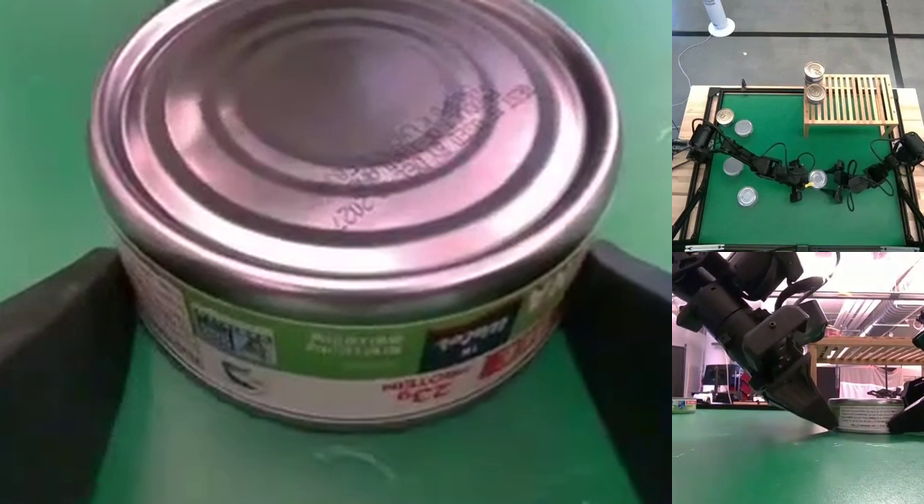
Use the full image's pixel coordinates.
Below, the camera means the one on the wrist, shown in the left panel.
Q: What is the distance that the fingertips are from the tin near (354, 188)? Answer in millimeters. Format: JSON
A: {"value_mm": 33}
